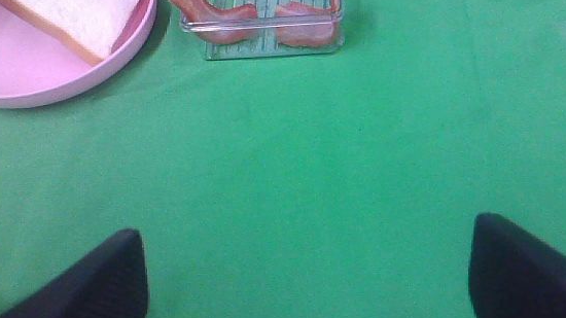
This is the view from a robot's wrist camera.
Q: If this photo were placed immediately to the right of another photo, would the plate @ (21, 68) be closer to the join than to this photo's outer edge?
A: Yes.
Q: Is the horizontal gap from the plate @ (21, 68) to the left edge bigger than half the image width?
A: No.
